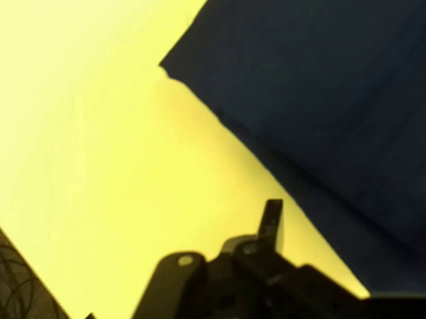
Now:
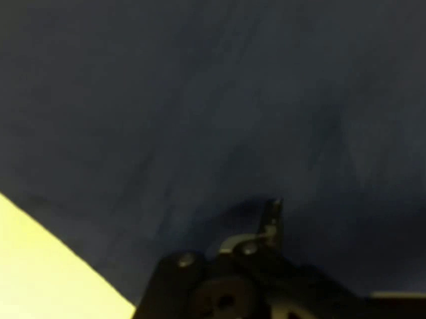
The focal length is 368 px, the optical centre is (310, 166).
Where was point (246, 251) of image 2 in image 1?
on the gripper
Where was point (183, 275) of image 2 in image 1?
on the gripper
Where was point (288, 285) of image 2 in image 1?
on the gripper
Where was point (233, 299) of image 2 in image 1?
on the gripper
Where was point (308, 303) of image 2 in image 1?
on the gripper
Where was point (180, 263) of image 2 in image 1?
on the gripper
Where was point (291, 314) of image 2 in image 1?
on the gripper
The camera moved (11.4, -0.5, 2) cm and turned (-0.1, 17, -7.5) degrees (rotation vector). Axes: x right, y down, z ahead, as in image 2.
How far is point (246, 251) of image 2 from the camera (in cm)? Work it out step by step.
Match in image 1: it moves with the camera, so can't triangulate
Depth ≈ 11.4 cm
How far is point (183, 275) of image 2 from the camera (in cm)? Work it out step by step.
Match in image 1: it moves with the camera, so can't triangulate
Depth ≈ 10.1 cm
